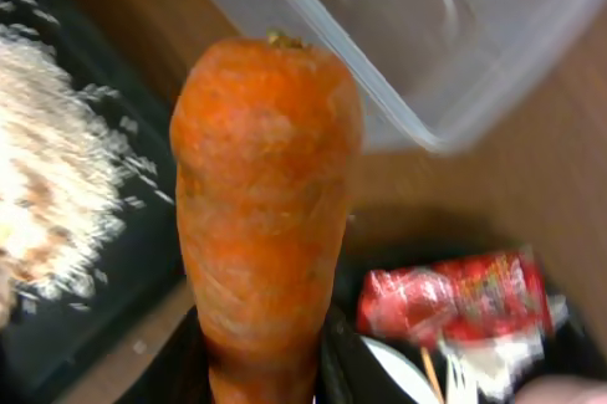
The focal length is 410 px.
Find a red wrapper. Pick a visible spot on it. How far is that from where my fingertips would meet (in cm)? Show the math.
Where the fingertips would meet: at (264, 324), depth: about 9.5 cm
Red wrapper: at (472, 298), depth: about 27.7 cm
Forward = object depth - fingertip depth = 27.7 - 9.5 = 18.2 cm
Right of the fingertips: about 14.1 cm
Down from the fingertips: about 4.7 cm
Straight-line distance = sqrt(forward^2 + right^2 + down^2) = sqrt(18.2^2 + 14.1^2 + 4.7^2) = 23.5 cm
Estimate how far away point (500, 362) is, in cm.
27.5
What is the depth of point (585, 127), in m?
0.346
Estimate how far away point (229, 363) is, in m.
0.077
